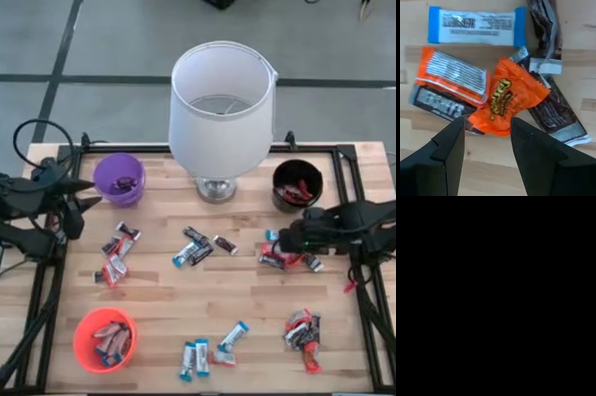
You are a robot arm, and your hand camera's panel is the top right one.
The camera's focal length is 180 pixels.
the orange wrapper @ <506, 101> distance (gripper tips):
2 inches
